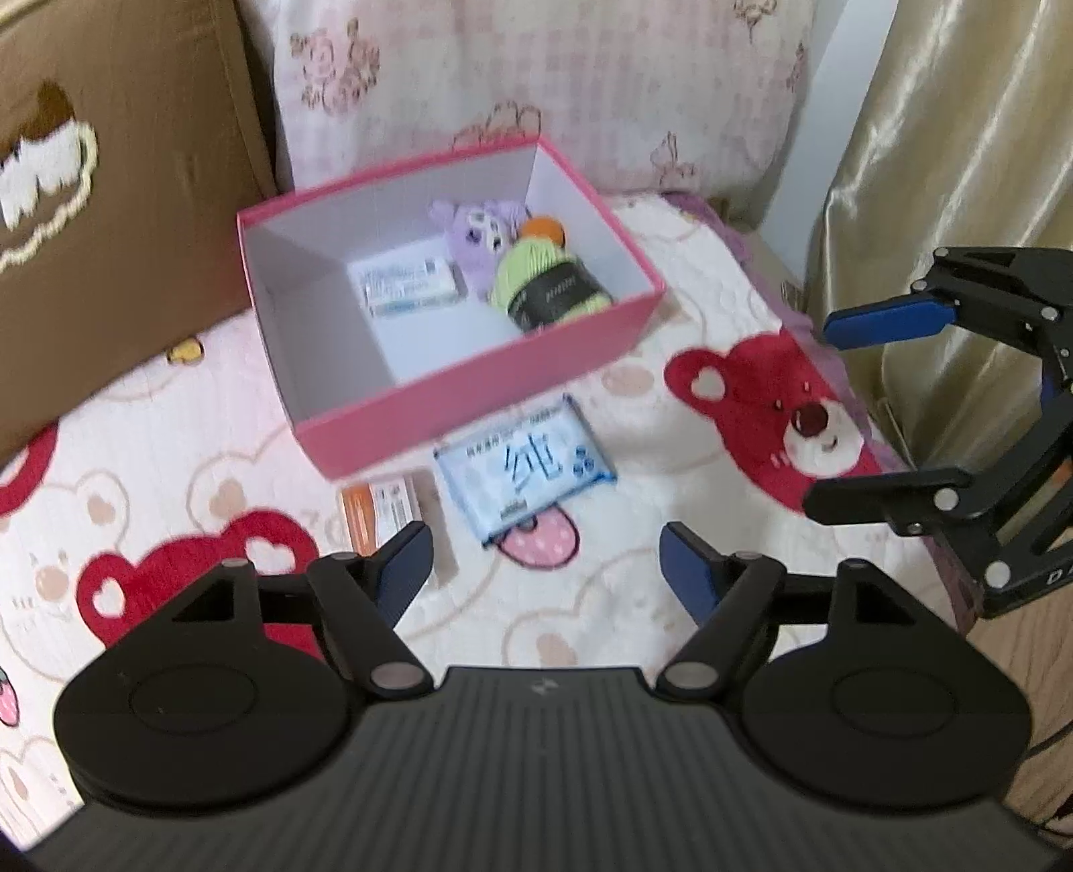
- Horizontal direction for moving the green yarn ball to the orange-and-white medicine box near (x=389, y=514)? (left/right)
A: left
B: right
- A
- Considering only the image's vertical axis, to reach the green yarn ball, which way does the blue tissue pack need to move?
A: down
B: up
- B
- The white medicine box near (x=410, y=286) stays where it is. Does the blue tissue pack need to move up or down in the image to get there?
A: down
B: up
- B
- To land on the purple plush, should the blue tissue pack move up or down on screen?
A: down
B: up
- B
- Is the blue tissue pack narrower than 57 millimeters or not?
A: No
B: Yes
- A
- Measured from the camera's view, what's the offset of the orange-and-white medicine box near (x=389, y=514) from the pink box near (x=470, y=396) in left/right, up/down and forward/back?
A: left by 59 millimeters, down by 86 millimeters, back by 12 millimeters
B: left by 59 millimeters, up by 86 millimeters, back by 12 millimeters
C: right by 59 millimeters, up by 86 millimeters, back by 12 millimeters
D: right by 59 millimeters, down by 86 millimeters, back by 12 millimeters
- A
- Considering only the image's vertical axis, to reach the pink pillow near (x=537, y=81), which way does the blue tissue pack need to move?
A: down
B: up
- B
